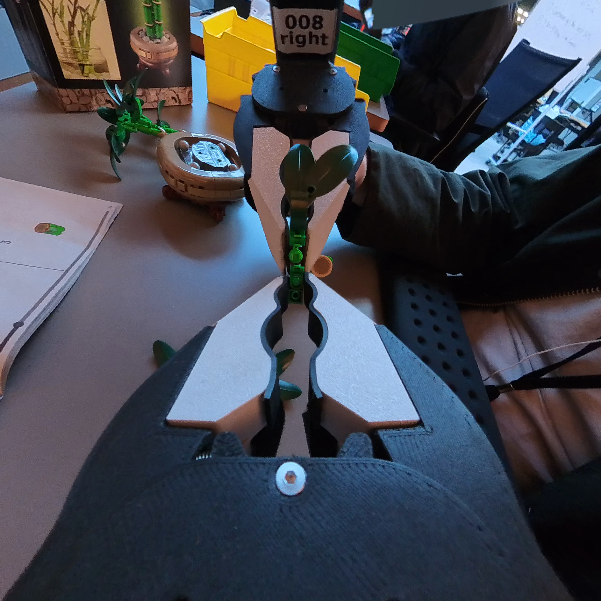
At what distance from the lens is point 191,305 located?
22.3 centimetres

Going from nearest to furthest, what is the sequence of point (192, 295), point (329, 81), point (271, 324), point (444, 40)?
point (271, 324) → point (329, 81) → point (192, 295) → point (444, 40)

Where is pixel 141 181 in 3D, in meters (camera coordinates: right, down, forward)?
(-0.183, -0.137, 0.292)

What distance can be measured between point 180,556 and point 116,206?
0.305 meters

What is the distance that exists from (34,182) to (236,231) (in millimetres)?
192

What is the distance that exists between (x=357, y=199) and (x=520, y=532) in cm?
28.7

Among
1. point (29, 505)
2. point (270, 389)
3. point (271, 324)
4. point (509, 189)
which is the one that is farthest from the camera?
point (509, 189)

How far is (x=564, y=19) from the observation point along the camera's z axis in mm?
2429

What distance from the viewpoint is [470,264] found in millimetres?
345

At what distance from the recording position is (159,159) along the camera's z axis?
0.253 meters

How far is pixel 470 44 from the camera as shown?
2.552 ft

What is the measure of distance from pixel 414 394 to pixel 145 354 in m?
0.188

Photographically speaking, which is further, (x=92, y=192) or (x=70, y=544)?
(x=92, y=192)

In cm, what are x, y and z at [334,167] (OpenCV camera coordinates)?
(1.6, -6.3, 12.2)

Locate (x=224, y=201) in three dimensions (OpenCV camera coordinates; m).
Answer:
(-0.085, -0.109, 0.281)

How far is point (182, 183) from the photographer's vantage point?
0.807 ft

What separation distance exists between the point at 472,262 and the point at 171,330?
0.369m

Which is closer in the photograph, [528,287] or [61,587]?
[61,587]

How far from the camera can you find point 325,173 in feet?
0.398

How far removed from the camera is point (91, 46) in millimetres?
298

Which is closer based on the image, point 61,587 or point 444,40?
point 61,587

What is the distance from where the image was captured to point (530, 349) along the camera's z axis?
294 mm

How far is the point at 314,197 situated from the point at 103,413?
0.183 meters
